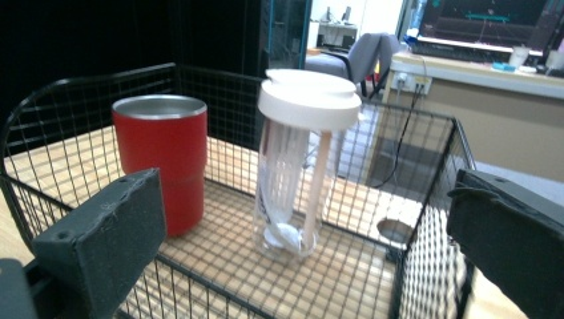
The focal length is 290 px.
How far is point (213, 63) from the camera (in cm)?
142.3
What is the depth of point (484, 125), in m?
1.321
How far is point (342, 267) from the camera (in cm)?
30.0
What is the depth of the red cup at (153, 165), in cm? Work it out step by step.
True size ≈ 7.4 cm
Edge pixels: (123, 165), (204, 165)
Size in pixels = 204 - 123 = 81 px
Distance from the camera = focal length × true size / size in pixels = 290 × 7.4 / 81 = 26.5 cm
